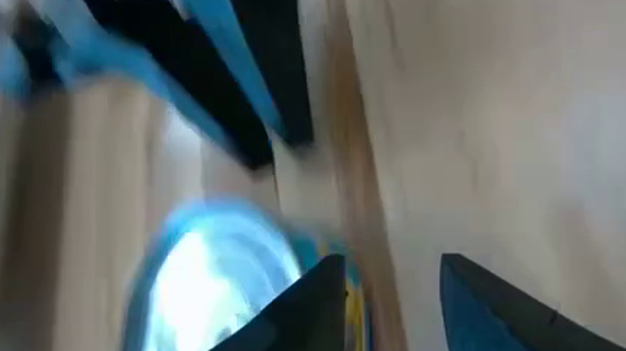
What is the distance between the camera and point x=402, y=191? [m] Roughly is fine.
Roughly 0.15 m.
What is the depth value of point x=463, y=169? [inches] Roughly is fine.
Roughly 5 in.
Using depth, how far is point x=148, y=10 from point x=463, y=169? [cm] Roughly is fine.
Roughly 12 cm.
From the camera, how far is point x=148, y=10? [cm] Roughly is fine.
Roughly 17 cm.
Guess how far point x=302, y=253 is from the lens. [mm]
Roughly 132 mm.
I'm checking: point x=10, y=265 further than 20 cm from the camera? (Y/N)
Y.
